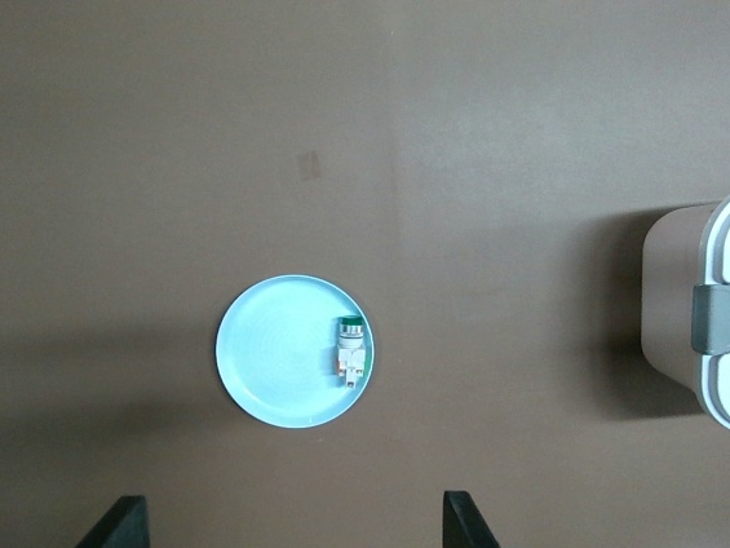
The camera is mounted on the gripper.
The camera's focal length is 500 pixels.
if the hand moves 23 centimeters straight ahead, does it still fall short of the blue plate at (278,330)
yes
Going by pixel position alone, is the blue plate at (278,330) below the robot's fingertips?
no
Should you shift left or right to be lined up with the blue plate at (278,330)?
left
